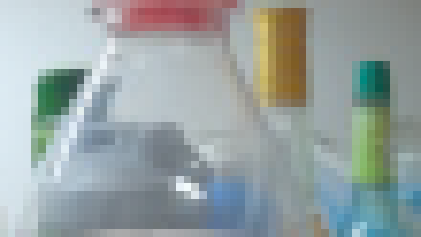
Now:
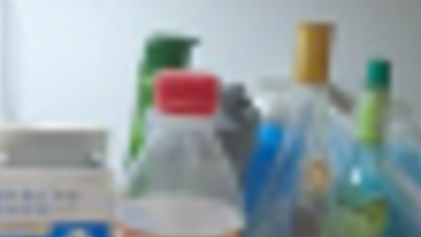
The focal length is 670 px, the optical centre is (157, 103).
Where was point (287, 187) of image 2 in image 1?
out of view
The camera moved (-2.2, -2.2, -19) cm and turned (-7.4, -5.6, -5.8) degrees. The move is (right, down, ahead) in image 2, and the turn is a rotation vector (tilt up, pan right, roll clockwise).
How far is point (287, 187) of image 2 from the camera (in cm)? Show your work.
In image 1: out of view, so can't triangulate
Depth ≈ 54.4 cm
